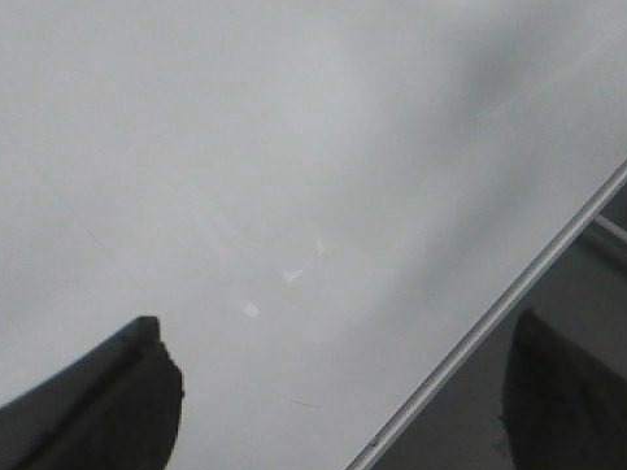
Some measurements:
Prompt: Compared with pixel x=558, y=104, is pixel x=114, y=308 closer to the camera? Reply YES or NO.
Response: YES.

Prompt: Of pixel x=513, y=208 and pixel x=17, y=212, is the latter farther from the camera? Reply YES or NO.
Response: NO.

Prompt: Find the distance between pixel x=558, y=104 and pixel x=456, y=278.
Response: I get 15.0 centimeters.

Prompt: What is the depth value of pixel x=516, y=274?
Response: 48.6 centimeters from the camera.

